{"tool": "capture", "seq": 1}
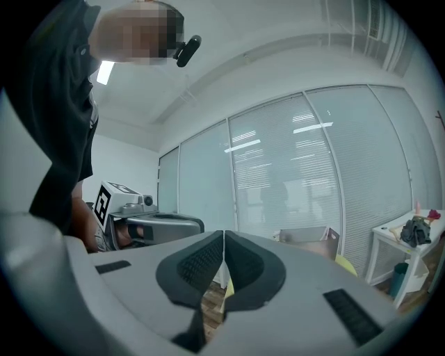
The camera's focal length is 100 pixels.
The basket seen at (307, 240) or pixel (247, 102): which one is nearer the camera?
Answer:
The basket seen at (307, 240)
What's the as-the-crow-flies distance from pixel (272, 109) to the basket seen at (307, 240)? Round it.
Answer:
1.4 m
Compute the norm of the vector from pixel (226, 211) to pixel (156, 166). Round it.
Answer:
2.2 m
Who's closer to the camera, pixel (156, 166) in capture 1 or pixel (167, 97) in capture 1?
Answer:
Pixel (167, 97) in capture 1
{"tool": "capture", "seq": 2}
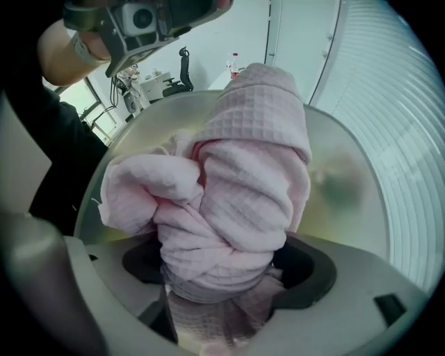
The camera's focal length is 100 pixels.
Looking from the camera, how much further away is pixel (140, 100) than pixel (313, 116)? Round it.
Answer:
1.2 m
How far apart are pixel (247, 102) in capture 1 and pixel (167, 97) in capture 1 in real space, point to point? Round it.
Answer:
1.8 m
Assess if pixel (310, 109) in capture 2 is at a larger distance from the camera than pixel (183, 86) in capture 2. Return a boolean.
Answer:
False
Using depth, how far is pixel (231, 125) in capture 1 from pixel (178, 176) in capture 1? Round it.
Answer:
1.2 m
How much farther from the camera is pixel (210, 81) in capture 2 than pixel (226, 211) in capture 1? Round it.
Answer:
0.6 m
